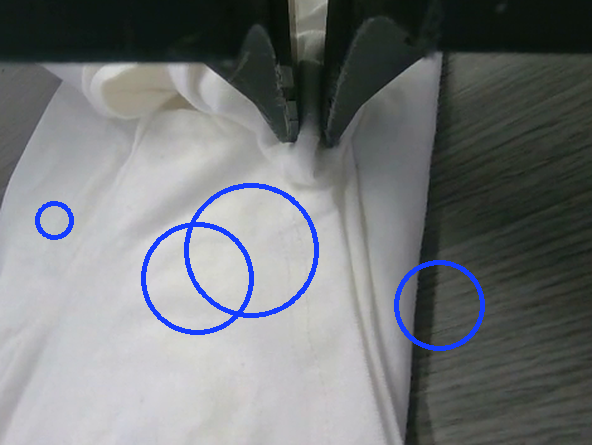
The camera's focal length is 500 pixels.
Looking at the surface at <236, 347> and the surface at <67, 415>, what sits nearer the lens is the surface at <236, 347>.
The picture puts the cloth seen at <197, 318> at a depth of 152 millimeters.
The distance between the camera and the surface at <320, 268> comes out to 133 millimeters.
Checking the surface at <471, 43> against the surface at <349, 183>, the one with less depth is the surface at <471, 43>.
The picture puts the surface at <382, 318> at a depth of 119 millimeters.
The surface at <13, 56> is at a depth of 34 millimeters.
